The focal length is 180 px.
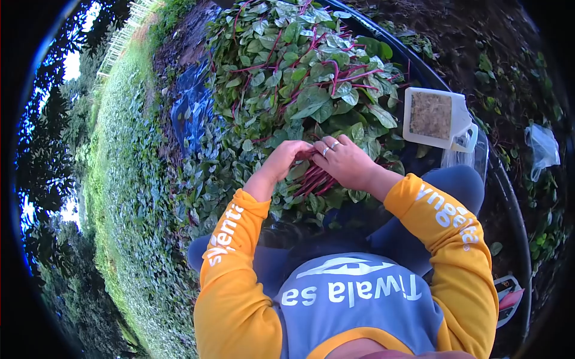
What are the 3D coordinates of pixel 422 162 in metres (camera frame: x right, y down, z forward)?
(0.474, -0.056, 0.584)

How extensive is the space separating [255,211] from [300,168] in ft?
0.526

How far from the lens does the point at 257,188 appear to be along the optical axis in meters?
0.370

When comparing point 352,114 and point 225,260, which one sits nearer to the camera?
point 225,260

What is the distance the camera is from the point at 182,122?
3.824 feet

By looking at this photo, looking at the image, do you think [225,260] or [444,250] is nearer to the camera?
[444,250]

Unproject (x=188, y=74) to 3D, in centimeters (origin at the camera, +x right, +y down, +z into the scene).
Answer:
(-93.5, -88.5, 118.3)

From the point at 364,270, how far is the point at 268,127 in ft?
1.779

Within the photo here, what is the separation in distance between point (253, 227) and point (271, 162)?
0.462ft

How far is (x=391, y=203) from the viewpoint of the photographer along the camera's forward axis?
1.024 ft

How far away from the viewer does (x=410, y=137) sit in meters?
0.554

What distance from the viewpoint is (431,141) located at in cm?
50.4

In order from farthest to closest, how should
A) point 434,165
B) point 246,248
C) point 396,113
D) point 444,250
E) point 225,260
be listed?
point 396,113 → point 434,165 → point 246,248 → point 225,260 → point 444,250

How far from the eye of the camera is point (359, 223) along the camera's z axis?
67.2 centimetres

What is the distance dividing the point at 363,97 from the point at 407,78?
0.318 metres

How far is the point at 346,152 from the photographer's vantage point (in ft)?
1.198

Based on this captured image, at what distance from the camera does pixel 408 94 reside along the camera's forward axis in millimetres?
518

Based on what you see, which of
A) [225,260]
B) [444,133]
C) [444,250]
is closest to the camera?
[444,250]

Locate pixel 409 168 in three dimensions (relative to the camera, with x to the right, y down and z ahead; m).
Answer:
(0.421, -0.034, 0.598)

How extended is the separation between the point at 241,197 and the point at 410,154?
0.599 metres

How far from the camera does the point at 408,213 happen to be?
289mm

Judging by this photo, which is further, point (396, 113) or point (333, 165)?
point (396, 113)

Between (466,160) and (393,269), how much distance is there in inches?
22.74
